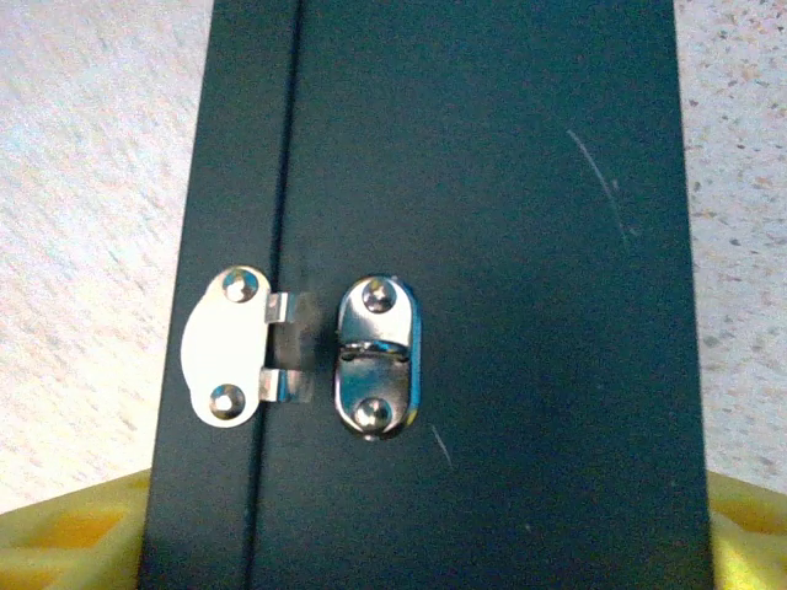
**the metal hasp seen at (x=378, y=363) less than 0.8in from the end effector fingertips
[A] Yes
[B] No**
[B]

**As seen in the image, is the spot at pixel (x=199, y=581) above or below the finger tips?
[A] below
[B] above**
[A]

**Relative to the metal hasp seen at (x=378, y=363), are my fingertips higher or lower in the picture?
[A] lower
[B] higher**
[A]

